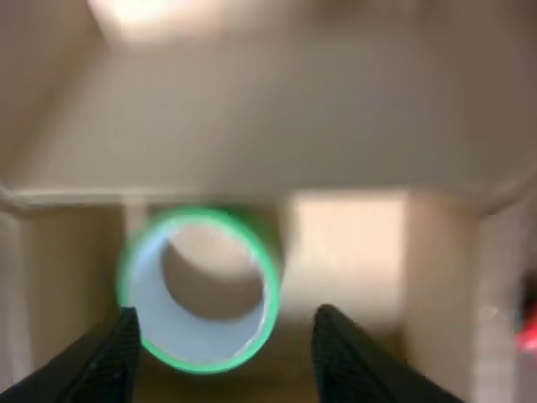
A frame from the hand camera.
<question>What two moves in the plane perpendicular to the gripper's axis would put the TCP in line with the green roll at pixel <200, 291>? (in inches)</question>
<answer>0.7 inches to the left / 3.5 inches down.</answer>
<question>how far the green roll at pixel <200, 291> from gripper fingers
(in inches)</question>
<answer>About 6.2 inches.</answer>
